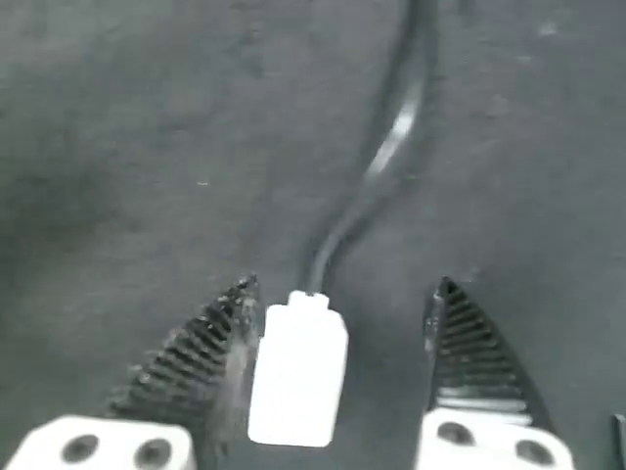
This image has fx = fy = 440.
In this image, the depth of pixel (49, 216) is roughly 16 centimeters.
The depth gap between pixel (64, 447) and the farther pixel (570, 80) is 10 centimeters.
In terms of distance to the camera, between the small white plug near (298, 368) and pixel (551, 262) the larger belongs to pixel (551, 262).
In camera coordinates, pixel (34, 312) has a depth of 17 centimeters.
